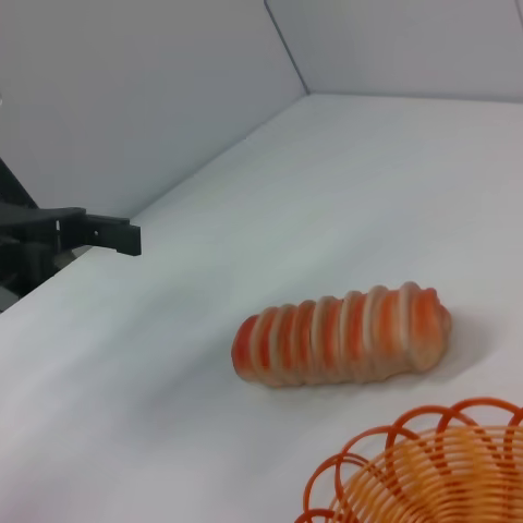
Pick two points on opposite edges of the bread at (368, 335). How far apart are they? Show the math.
Physical span: about 14.1 cm
Endpoints: (232, 362), (451, 319)
Apparent span = sqrt((451 - 232)^2 + (362 - 319)^2) = 223 px
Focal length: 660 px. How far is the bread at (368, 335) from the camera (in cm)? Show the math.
Depth = focal length * physical span / apparent span = 660 * 14.1 / 223 = 41.7 cm
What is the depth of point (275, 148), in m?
0.82
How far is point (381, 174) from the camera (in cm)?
61.2
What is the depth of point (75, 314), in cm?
73.6
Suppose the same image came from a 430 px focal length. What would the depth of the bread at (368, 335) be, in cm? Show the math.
Depth = focal length * physical span / apparent span = 430 * 14.1 / 223 = 27.2 cm
